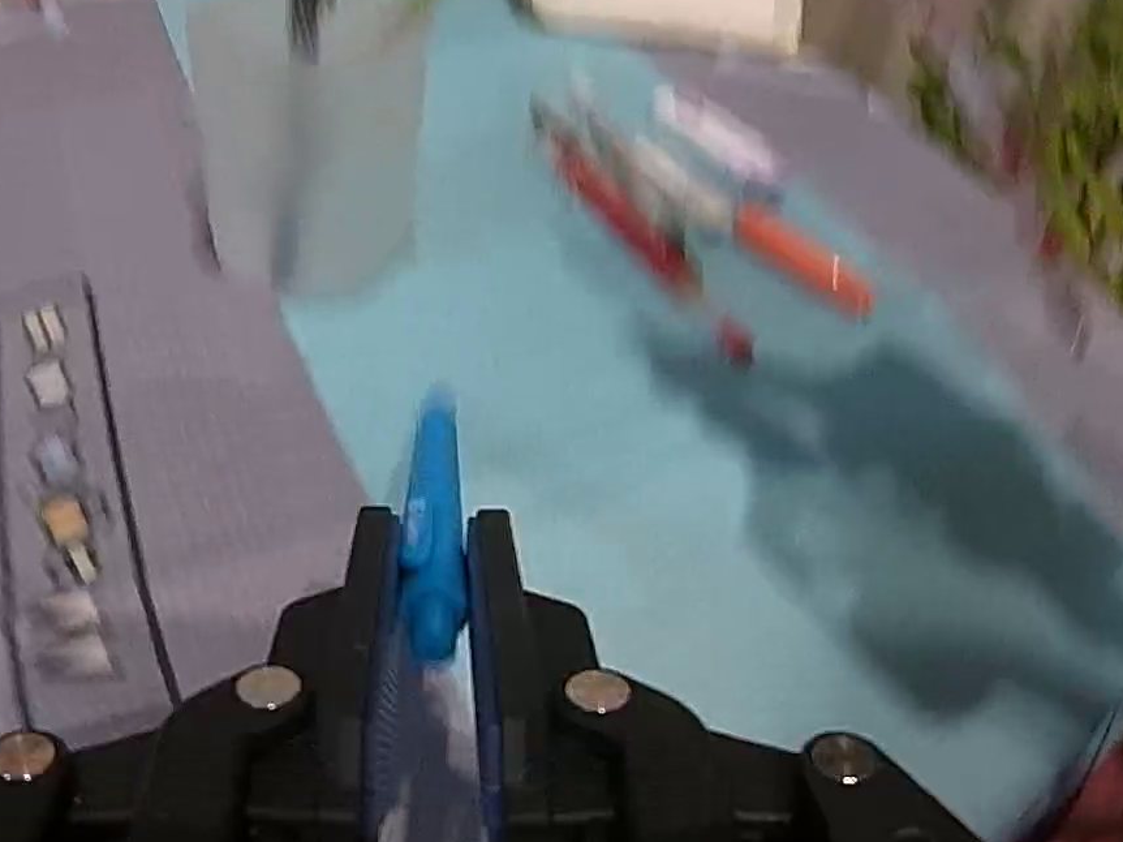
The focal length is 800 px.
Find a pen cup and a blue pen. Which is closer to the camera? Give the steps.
Pen cup: at (305, 149), depth ≈ 22.3 cm
Blue pen: at (435, 561), depth ≈ 11.1 cm
Depths: 11.1 < 22.3
Closer: blue pen
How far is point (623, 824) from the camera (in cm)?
5.9
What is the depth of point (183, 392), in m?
0.231
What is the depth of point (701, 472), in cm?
22.4
